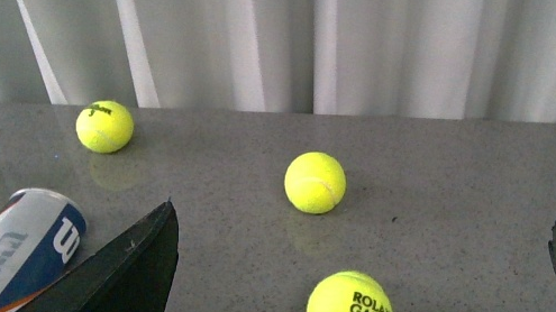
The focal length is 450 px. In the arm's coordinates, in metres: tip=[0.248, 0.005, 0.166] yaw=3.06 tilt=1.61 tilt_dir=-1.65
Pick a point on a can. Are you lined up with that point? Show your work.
Can: at (16, 253)
Spot straight below the gripper: below the image
Gap right in the image: about -0.263 m
Gap up in the image: about 0.187 m
Image right, in the arm's axes = (cos(yaw), sin(yaw)) = (cos(3.06), sin(3.06)) = (-0.997, 0.082)
Image up, in the arm's axes = (-sin(yaw), cos(yaw)) = (-0.082, -0.997)
Move = gap right * image right + gap up * image up = -0.263 * (-0.997, 0.082) + 0.187 * (-0.082, -0.997) = (0.247, -0.208) m
New position = tip + move = (0.248, 0.005) + (0.247, -0.208) = (0.495, -0.203) m
Distance to move = sqrt(0.247^2 + (-0.208)^2) = 0.323 m
Lined up (within 0.02 m)? 0.323 >= 0.02, so no
